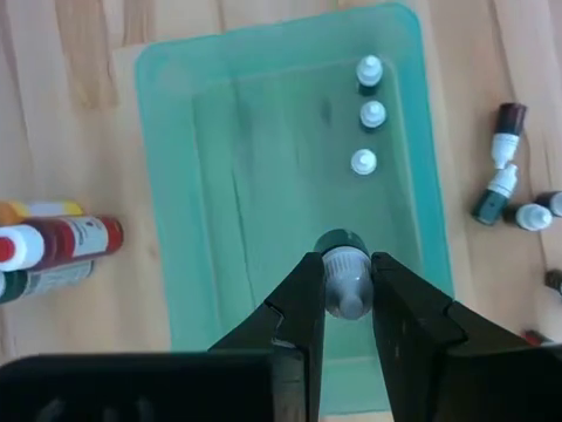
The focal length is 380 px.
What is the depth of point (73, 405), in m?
0.035
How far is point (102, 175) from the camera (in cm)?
32.3
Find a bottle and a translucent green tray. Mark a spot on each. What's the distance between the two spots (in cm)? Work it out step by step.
Bottle: at (42, 244), depth ≈ 24.0 cm
Translucent green tray: at (251, 100), depth ≈ 31.0 cm
Offset in the image plane ≈ 16.4 cm
Depth offset = 31.0 - 24.0 = 7.0 cm
Distance = sqrt(offset in the image plane^2 + depth offset^2) = sqrt(16.4^2 + 7.0^2) = 17.8 cm
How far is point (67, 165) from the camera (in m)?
0.325
